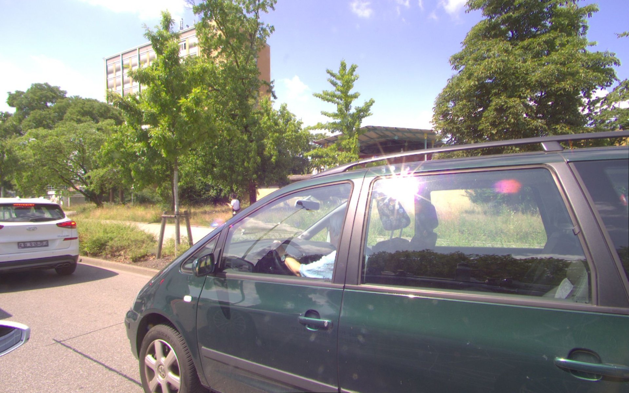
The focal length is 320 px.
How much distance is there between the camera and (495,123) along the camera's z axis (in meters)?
13.6

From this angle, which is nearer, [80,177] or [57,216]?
[57,216]

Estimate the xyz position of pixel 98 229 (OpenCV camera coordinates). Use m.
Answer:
(-6.51, 0.77, 9.68)

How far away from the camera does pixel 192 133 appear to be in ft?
25.2

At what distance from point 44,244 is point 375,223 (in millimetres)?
7128

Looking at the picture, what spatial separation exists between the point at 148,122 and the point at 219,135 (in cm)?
170

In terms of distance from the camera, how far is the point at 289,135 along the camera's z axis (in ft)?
56.2

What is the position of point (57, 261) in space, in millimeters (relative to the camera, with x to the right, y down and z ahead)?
(-5042, 1115, 6293)

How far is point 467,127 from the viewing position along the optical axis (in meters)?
14.6

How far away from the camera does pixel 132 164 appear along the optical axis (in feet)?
58.9

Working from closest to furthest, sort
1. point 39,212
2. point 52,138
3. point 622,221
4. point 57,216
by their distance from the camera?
point 622,221 < point 57,216 < point 39,212 < point 52,138

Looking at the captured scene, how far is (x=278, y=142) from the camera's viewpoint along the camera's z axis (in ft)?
65.2

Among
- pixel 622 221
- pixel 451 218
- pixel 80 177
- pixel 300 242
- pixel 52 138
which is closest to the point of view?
pixel 622 221

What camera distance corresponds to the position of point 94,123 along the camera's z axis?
1181 inches

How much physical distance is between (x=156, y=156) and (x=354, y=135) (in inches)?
425

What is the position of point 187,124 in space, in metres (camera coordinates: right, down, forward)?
(-2.86, -1.68, 7.20)

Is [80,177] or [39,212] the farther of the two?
[80,177]

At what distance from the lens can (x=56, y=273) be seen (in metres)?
7.07

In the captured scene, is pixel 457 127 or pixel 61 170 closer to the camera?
pixel 457 127

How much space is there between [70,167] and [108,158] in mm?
12917

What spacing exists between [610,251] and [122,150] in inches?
813

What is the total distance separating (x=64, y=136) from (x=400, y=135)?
1515 inches

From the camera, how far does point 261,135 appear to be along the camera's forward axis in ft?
72.6
